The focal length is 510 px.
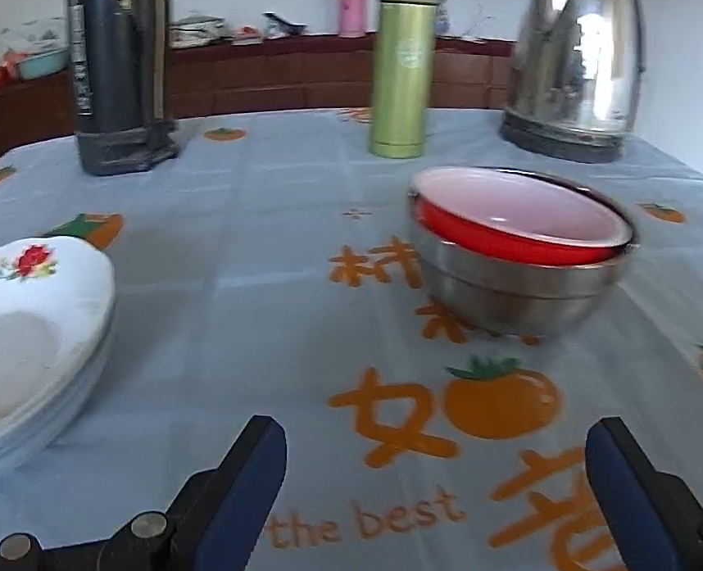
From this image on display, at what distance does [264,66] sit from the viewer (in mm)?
2000

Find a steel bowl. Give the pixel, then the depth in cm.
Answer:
(510, 292), 21.7 cm

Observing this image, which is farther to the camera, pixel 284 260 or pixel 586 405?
pixel 284 260

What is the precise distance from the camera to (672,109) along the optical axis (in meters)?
1.838

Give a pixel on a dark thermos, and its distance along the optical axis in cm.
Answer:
(120, 29), 42.3 cm

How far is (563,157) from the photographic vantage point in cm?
52.2

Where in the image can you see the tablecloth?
[280, 251]

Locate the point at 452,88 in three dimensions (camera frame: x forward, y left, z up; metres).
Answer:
(2.091, -0.428, 0.878)

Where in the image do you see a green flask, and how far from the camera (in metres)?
[401,70], 0.461 metres

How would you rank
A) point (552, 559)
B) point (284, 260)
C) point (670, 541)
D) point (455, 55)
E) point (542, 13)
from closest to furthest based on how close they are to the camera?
point (670, 541) < point (552, 559) < point (284, 260) < point (542, 13) < point (455, 55)

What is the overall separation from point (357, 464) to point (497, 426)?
6.3cm

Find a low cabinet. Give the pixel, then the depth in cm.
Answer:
(264, 79), 202.6 cm

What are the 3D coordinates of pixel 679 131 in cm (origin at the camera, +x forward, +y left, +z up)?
(181.0, -142.3, 70.1)

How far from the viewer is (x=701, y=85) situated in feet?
5.288

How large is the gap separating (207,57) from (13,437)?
6.992 ft

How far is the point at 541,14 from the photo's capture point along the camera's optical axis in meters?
0.474

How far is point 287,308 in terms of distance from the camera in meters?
0.284

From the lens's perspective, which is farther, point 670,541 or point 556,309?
point 556,309

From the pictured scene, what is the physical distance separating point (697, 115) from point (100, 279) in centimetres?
224.7

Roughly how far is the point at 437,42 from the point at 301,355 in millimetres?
2260

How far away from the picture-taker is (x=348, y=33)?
2.167 metres

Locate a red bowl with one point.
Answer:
(518, 222)

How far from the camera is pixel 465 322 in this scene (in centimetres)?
27.0
